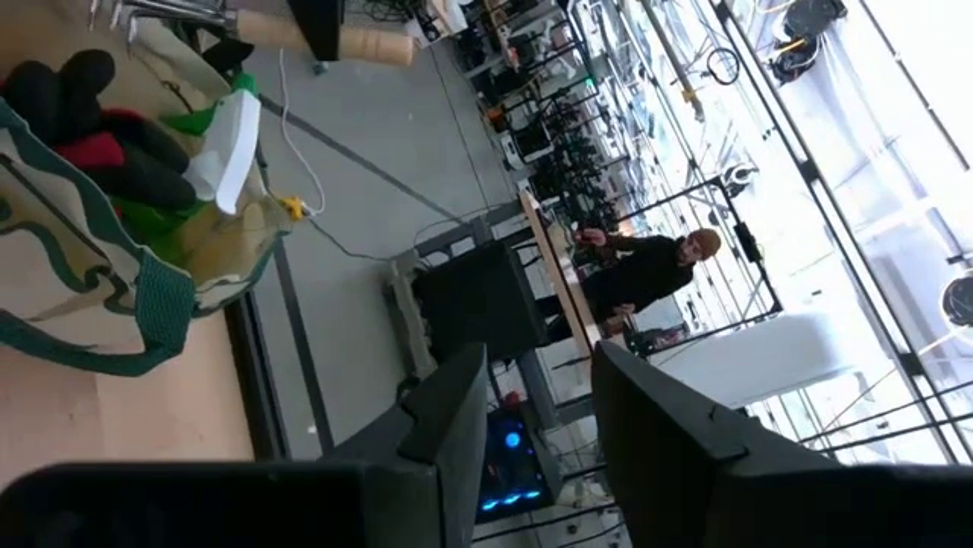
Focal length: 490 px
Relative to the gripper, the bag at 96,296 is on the left.
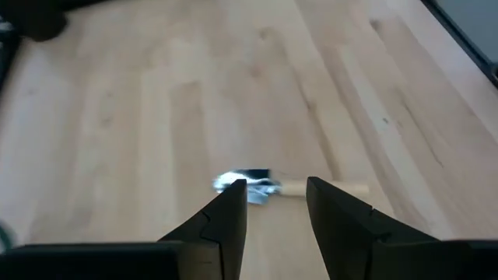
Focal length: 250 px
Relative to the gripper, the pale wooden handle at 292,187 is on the right.
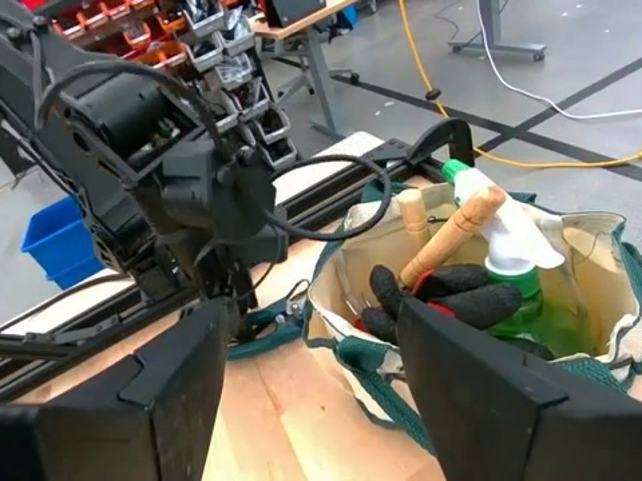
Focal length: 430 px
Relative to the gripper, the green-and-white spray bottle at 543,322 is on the right.
